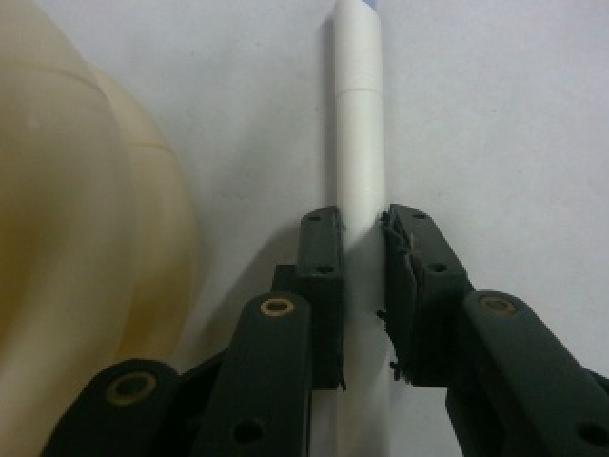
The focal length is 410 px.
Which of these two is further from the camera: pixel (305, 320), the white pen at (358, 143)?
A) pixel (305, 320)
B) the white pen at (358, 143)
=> B
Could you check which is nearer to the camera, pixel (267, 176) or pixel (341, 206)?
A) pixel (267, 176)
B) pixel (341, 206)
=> B
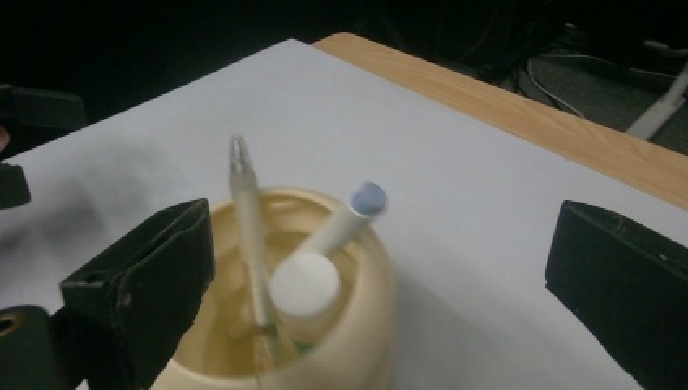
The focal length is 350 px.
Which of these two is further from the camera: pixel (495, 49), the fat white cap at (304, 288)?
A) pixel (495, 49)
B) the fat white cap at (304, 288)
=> A
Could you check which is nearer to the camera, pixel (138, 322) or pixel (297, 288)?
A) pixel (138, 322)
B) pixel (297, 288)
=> A
